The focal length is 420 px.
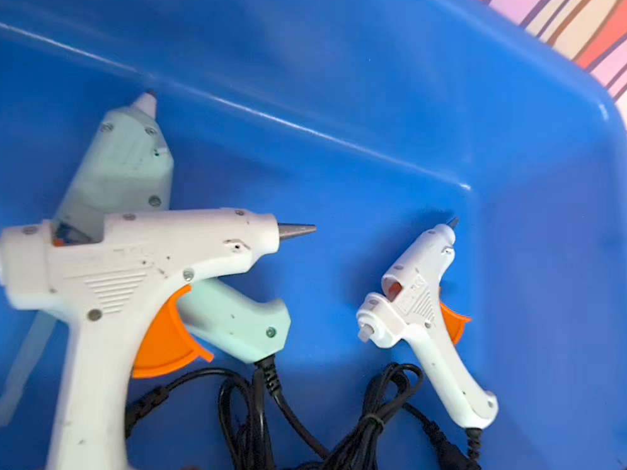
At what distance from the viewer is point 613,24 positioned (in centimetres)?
22.5

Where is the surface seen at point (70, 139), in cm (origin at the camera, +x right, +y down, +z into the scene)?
(-11.5, -4.4, 24.4)

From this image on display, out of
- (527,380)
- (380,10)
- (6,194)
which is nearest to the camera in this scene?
(380,10)

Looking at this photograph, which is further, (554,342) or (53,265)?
(554,342)

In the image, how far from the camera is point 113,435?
0.18 meters

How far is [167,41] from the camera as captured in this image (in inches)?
9.76

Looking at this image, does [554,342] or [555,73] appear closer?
[555,73]

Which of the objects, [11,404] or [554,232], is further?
[554,232]

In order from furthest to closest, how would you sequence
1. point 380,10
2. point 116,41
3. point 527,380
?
point 527,380, point 116,41, point 380,10

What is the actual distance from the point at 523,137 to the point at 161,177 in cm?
23.2

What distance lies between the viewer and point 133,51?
0.837 ft

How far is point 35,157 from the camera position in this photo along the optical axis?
9.36 inches

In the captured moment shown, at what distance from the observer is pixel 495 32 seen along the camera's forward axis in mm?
214

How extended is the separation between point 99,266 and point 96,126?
0.297 ft

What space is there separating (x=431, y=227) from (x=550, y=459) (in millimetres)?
174

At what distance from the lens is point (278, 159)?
0.28 meters

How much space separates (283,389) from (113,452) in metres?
0.10

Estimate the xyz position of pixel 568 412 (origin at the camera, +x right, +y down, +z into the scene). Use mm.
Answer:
(165, 109, 243)

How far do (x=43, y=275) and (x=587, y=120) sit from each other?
302 mm

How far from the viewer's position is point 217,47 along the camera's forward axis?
0.25 metres

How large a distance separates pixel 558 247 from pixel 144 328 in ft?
0.85

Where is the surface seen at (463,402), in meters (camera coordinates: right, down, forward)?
(0.099, 0.104, 0.260)

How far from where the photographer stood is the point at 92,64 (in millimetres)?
255
